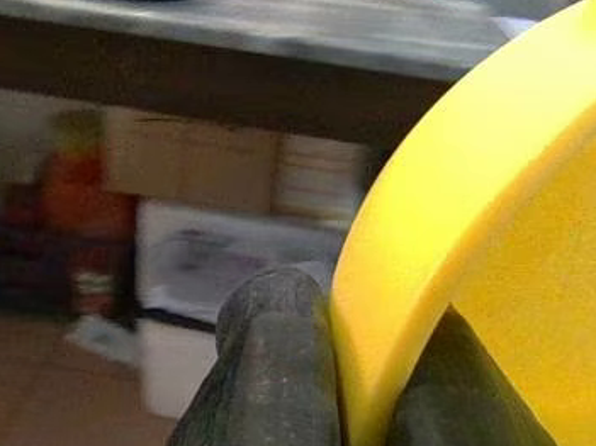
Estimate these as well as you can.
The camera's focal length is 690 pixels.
- How far from the camera would you say the spot at pixel (x=230, y=233) is?
- 45.4 inches
- Depth to the spot at pixel (x=155, y=372), please.
- 41.8 inches
- Depth of the spot at pixel (x=265, y=377) from the viewer?
- 2.5 inches
- What's nearer the camera in this picture, the spot at pixel (x=253, y=153) or the spot at pixel (x=547, y=312)?
- the spot at pixel (x=547, y=312)
- what is distance between the spot at pixel (x=547, y=312) and the spot at pixel (x=155, y=372)
- 39.4 inches
- The spot at pixel (x=552, y=109) — depth?
- 2.5 inches
